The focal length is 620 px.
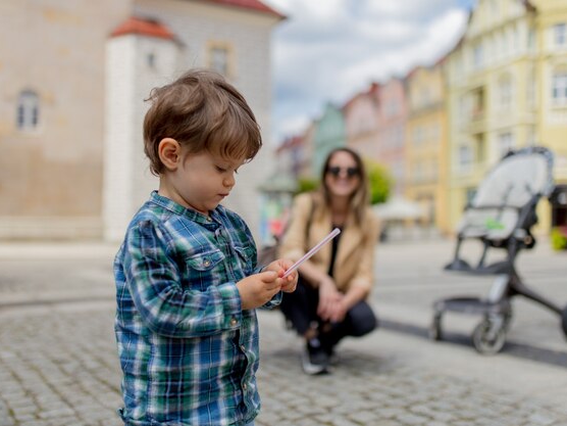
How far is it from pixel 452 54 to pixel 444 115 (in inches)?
152

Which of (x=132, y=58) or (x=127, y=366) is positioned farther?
(x=132, y=58)

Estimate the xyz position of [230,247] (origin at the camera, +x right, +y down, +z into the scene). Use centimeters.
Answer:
(-14, 9, 169)

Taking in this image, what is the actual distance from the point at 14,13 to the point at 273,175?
33.6 ft

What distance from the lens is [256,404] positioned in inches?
68.4

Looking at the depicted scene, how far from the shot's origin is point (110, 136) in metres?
22.0

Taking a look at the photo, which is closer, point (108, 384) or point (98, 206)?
point (108, 384)

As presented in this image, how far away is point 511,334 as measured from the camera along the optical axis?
5.22 m

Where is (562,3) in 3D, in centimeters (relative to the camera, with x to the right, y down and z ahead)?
(1272, -953, 2779)

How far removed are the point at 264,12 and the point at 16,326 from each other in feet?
68.7

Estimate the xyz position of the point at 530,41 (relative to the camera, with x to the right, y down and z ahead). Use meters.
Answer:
(12.45, -8.62, 30.72)

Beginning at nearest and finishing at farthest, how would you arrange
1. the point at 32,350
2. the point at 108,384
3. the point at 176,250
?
1. the point at 176,250
2. the point at 108,384
3. the point at 32,350

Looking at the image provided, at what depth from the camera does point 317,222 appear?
13.7 ft

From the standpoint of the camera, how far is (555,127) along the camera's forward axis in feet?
97.5

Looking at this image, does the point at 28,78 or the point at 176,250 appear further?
the point at 28,78

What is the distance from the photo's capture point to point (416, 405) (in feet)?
10.5

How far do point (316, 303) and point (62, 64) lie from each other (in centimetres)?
2031

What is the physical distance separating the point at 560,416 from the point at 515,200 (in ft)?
6.97

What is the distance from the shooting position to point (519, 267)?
42.9 feet

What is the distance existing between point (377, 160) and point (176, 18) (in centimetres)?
2955

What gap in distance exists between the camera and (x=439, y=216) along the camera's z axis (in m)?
41.5

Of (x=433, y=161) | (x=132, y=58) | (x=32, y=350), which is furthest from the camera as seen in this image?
(x=433, y=161)

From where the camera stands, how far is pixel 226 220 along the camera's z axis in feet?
5.77
